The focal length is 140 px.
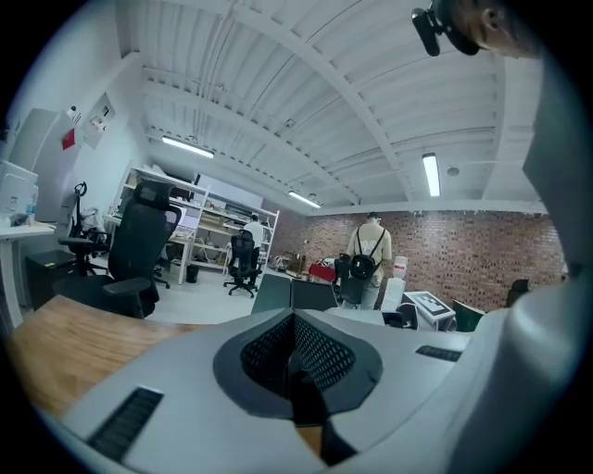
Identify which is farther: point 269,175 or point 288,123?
point 269,175

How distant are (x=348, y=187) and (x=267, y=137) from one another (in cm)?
237.2

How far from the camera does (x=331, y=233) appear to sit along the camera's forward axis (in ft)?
14.870

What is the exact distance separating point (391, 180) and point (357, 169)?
81.4cm

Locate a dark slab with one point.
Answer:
(313, 295)

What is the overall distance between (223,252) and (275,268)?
264.8 cm

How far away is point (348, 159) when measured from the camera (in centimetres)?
247.5

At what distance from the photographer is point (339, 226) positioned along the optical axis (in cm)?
435.8

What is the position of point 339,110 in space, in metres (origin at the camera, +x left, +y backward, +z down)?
(-0.584, -1.500, -1.695)

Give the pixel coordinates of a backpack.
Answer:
(371, 255)

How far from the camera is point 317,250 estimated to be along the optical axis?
15.722 feet

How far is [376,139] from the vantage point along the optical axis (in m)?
1.580

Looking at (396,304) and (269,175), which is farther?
(269,175)

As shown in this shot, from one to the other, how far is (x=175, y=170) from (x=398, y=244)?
6.661 m

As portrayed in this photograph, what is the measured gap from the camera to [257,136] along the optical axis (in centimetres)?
212.0

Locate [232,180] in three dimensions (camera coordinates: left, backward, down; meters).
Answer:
(1.835, -3.618, -1.509)

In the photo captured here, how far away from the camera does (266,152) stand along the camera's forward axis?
279.0 centimetres

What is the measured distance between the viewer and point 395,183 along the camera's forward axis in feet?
8.872

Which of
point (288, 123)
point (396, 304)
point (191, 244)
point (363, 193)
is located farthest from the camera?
point (363, 193)
